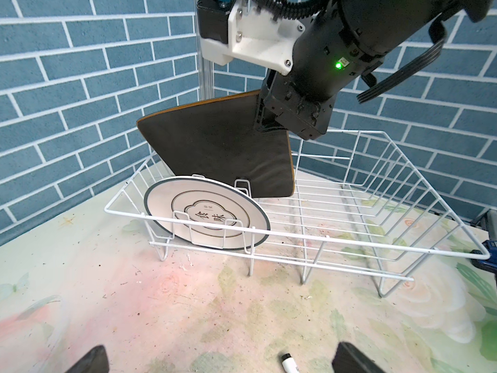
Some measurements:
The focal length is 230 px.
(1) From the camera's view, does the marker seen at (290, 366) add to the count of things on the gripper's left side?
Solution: no
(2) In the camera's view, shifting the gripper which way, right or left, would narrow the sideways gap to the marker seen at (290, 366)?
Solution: right
